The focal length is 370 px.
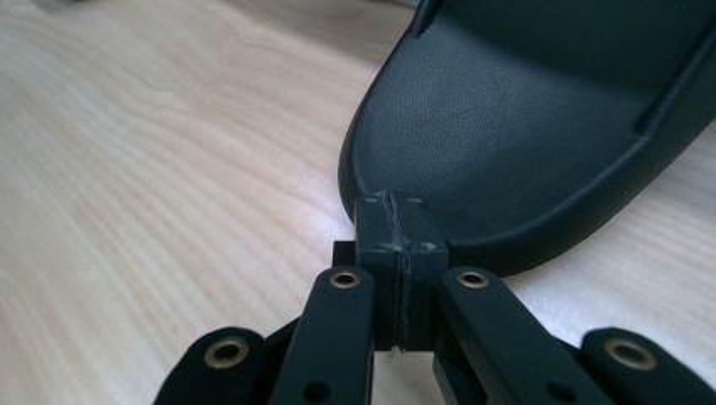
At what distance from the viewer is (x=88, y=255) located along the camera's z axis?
15.9 centimetres

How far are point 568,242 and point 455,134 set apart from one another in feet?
0.127

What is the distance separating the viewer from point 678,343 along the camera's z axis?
99 millimetres

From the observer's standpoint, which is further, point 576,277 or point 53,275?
point 53,275

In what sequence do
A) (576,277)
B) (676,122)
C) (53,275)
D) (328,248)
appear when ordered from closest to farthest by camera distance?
(676,122) → (576,277) → (328,248) → (53,275)

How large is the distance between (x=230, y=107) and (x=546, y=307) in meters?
0.160

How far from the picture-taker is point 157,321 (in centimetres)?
13.8

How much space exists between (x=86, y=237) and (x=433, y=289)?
0.537ft

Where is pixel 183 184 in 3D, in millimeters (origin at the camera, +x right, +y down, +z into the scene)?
(-79, -8, 165)

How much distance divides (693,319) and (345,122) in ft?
0.437

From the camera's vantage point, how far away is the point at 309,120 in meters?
0.166

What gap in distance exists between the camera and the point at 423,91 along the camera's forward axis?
112mm

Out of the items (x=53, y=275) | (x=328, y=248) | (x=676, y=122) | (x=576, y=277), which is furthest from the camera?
(x=53, y=275)

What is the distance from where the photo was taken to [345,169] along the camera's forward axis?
0.382ft

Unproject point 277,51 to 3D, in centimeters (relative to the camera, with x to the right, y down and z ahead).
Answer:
(-4.2, -7.9, 19.2)

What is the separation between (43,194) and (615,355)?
9.32 inches

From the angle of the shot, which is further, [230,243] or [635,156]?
[230,243]

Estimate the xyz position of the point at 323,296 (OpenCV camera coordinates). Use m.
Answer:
(-0.006, 0.017, 0.066)

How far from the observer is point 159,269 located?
0.148m

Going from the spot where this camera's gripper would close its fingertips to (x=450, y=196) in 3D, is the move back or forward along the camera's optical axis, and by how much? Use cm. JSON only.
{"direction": "back", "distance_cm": 1.9}

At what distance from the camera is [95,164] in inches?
7.28

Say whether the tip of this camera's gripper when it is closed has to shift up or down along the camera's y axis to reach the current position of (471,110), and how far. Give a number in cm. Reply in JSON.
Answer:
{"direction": "up", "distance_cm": 3.2}

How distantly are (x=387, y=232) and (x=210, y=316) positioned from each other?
87mm

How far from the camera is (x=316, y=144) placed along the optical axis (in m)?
0.158

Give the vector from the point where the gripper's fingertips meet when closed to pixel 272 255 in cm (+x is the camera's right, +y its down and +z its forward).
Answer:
(-4.1, 1.4, 2.7)

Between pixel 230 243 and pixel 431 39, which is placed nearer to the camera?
pixel 431 39

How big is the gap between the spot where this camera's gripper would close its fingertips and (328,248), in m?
0.032
